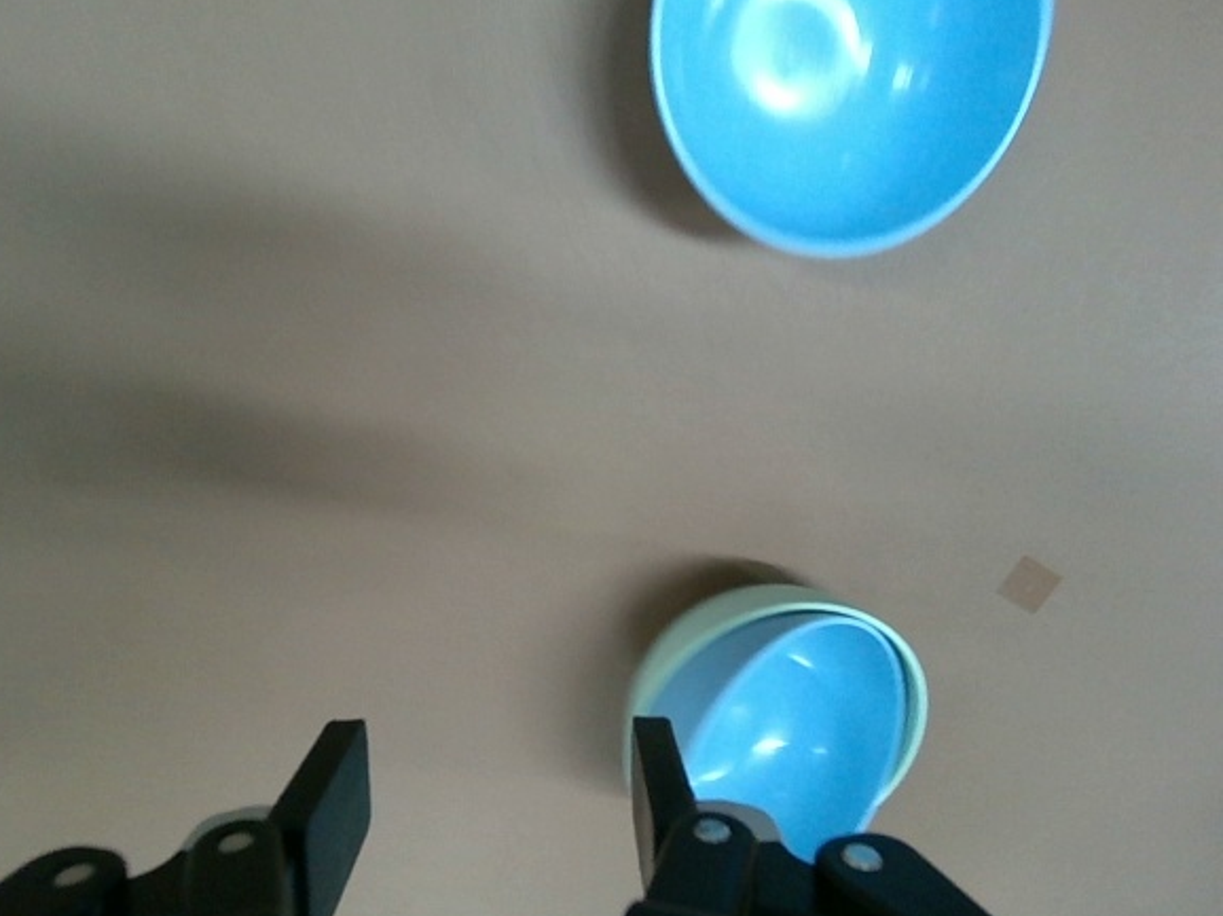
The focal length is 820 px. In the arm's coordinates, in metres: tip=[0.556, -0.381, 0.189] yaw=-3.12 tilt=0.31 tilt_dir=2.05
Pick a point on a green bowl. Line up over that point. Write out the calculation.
Green bowl: pixel (684, 652)
Where the gripper would land: (460, 433)
Gap right in the image ≈ 0.084 m
Gap up in the image ≈ -0.082 m
Image right, in the arm's axes = (cos(yaw), sin(yaw)) = (cos(-3.12), sin(-3.12)) = (-1.000, -0.022)
Image up, in the arm's axes = (-sin(yaw), cos(yaw)) = (0.022, -1.000)
Move = gap right · image right + gap up · image up = 0.084 · (-1.000, -0.022) + (-0.082) · (0.022, -1.000) = (-0.086, 0.080) m
New position = tip + move = (0.556, -0.381) + (-0.086, 0.080) = (0.470, -0.301) m
Distance to move = √((-0.086)² + 0.080²) = 0.117 m
Lined up before moving (within 0.02 m)? 0.117 ≥ 0.02, so no
